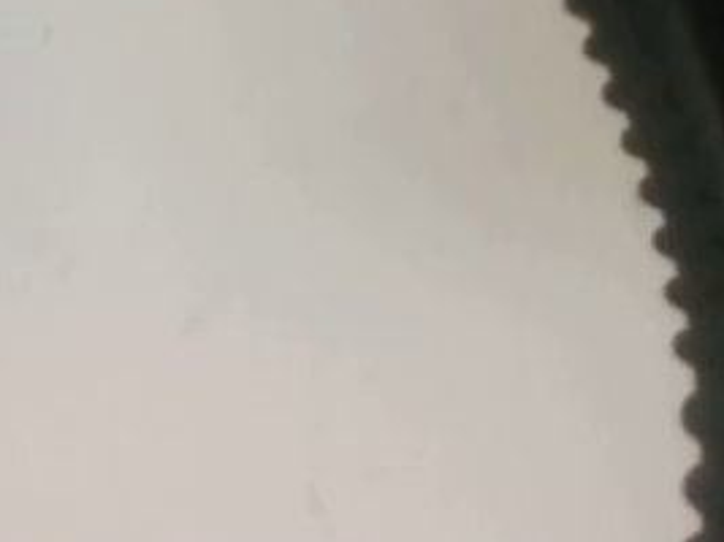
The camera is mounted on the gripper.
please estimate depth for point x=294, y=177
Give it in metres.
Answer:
Approximately 0.365 m.
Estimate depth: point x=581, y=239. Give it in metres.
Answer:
Approximately 0.389 m.
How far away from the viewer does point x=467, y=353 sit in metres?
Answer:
Approximately 0.376 m.
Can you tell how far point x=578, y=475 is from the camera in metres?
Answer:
Approximately 0.383 m.
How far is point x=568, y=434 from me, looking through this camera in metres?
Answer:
Approximately 0.383 m.
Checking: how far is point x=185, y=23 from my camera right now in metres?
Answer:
Approximately 0.360 m.
